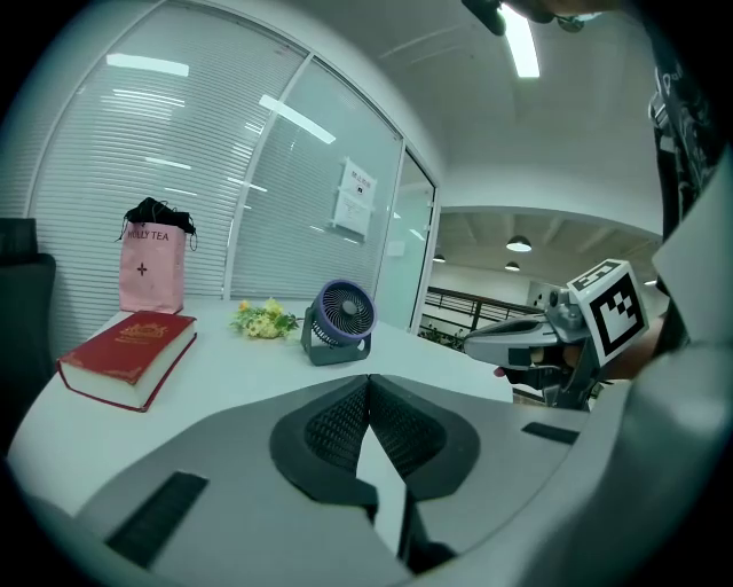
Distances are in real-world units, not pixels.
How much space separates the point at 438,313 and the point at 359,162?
2.535 metres

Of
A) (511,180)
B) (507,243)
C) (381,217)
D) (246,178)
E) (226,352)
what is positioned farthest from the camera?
(507,243)

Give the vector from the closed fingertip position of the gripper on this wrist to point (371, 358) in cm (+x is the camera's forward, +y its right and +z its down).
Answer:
(34.2, 0.5, 12.5)

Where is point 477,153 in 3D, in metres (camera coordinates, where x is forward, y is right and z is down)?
(1.909, 1.647, -2.095)

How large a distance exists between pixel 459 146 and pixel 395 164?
179.6 centimetres

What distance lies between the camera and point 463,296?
7.785 feet

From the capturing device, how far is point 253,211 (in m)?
0.705

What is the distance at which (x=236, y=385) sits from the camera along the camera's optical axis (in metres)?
0.231

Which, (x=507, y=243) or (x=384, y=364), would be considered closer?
(x=384, y=364)

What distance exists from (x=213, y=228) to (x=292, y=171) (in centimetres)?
50.7

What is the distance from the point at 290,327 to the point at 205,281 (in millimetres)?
514

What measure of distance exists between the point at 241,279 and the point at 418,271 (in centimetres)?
196.4

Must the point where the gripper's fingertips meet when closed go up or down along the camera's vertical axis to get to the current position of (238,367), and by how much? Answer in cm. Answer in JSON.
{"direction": "down", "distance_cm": 9.4}

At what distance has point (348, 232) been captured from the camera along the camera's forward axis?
1164 millimetres

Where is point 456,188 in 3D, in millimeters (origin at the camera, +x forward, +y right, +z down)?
(2096, 1277, -1491)

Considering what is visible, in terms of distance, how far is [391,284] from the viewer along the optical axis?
1777 mm

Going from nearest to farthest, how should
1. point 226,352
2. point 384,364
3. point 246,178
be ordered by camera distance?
point 226,352, point 384,364, point 246,178

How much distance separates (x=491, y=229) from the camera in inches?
116.54

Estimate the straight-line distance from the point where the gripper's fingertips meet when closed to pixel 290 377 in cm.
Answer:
26.8

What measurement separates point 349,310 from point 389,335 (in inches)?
13.06

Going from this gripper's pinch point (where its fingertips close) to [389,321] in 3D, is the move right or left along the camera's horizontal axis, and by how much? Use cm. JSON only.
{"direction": "right", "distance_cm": 24.8}

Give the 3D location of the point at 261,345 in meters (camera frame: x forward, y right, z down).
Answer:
(0.390, -0.267, 0.135)

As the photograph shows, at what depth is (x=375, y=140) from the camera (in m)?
1.141

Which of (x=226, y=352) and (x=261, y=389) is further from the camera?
(x=226, y=352)

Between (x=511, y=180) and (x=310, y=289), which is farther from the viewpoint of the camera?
(x=511, y=180)

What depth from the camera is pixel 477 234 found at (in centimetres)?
314.4

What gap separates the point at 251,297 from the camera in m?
0.784
